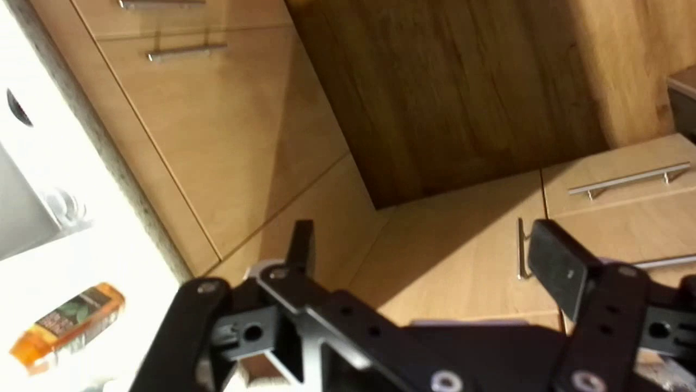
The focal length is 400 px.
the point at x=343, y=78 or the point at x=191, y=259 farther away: The point at x=343, y=78.
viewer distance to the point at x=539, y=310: 59.4 centimeters.
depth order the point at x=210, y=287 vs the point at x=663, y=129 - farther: The point at x=663, y=129.
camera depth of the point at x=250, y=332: 11.4 centimeters.
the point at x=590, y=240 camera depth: 71.4 centimeters.
